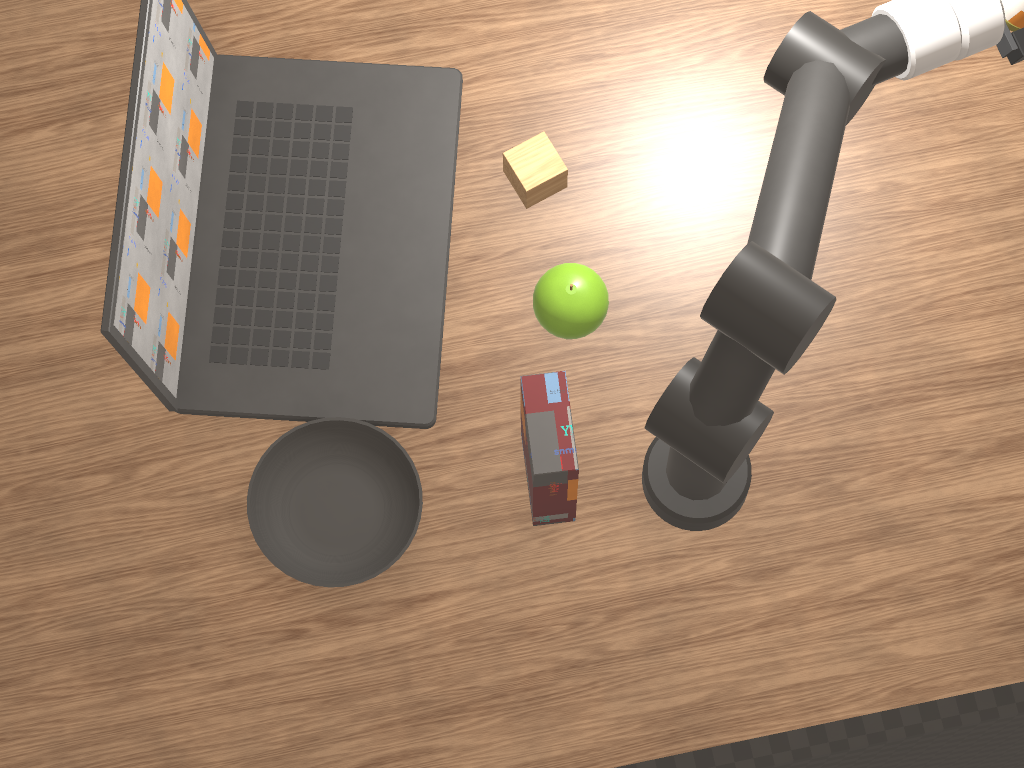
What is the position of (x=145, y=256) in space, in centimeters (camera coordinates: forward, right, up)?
(221.4, -32.0, 11.1)

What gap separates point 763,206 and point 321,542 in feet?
1.703

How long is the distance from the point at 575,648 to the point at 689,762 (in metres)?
0.594

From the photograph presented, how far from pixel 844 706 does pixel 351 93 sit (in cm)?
74.0

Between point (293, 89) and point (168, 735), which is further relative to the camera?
point (293, 89)

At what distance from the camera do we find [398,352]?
2.340 metres

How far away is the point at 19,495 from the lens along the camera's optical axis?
7.589ft

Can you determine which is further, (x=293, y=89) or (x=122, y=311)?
(x=293, y=89)

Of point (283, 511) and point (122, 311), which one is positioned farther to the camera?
point (283, 511)

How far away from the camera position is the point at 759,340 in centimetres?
199.9

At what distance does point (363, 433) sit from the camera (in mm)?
2304

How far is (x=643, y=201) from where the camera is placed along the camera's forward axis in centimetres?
239.7

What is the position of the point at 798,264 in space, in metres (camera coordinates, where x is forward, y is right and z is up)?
(2.031, 0.229, 0.096)

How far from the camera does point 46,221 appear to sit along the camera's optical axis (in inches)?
94.28

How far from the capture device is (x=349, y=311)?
235.2cm

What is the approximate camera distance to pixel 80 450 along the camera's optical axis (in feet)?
7.630

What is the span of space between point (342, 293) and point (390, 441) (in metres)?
0.158

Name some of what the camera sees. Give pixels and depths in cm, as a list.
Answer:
- laptop [282, 230]: 237.7 cm
- box [549, 448]: 214.4 cm
